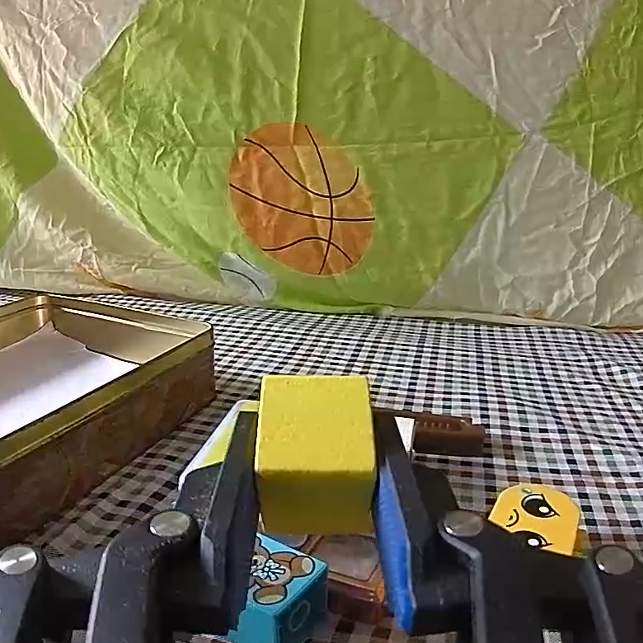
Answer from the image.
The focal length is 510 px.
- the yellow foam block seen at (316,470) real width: 2.4 cm.
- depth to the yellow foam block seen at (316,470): 9.6 cm.
